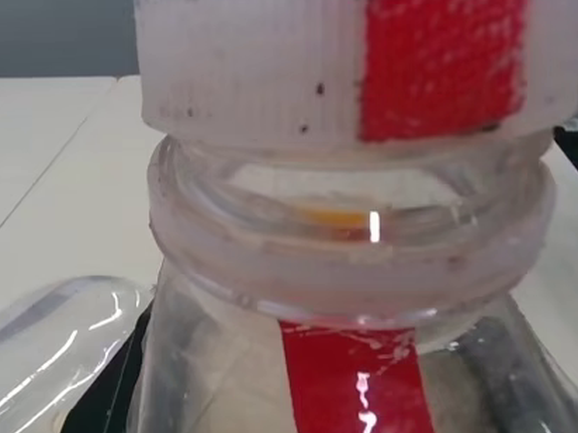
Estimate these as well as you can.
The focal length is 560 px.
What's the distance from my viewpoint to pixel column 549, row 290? Approximately 30.7 cm.
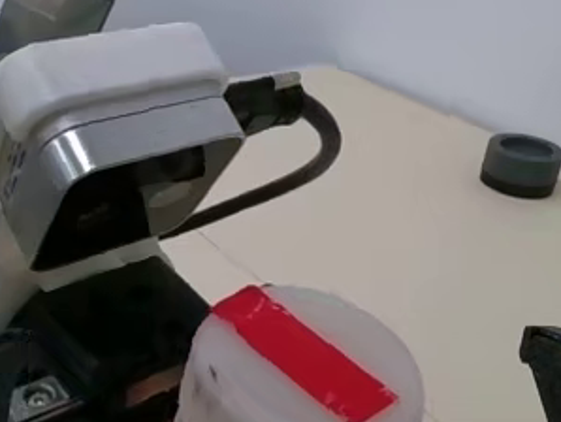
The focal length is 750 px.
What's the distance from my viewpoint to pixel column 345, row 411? Approximately 11.7 cm.
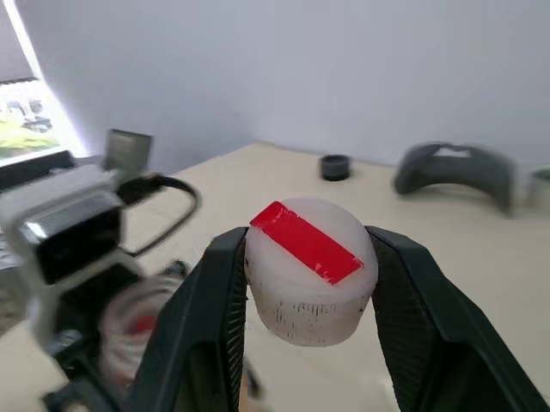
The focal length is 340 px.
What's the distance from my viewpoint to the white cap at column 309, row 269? Approximately 8.0 cm.
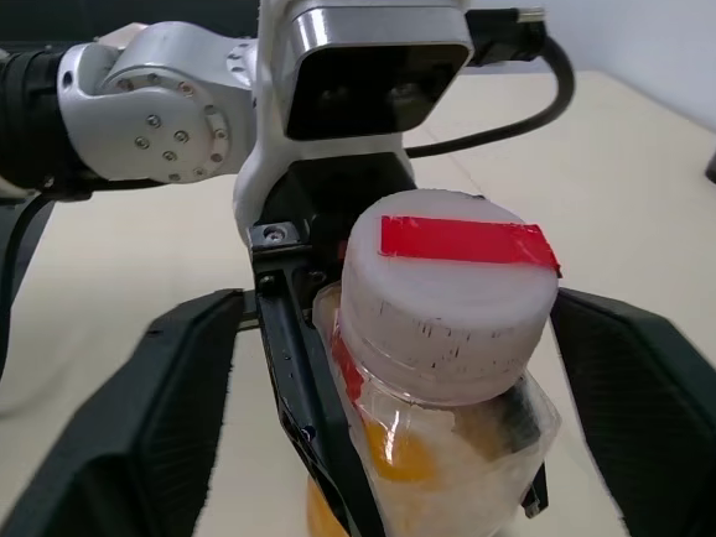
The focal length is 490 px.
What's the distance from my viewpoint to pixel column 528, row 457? Approximately 10.8 cm.
